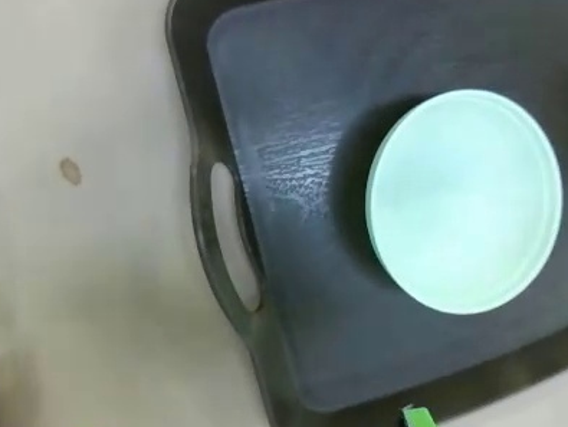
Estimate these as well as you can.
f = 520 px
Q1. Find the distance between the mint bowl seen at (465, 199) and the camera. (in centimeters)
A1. Around 30.4 cm

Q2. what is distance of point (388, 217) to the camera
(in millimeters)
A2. Around 296 mm

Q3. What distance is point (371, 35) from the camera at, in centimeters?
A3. Around 30.7 cm

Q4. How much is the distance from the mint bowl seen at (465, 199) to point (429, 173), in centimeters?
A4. Around 2.9 cm

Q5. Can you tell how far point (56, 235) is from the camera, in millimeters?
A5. Around 274 mm

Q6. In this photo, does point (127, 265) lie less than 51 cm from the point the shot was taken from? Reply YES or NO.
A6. YES

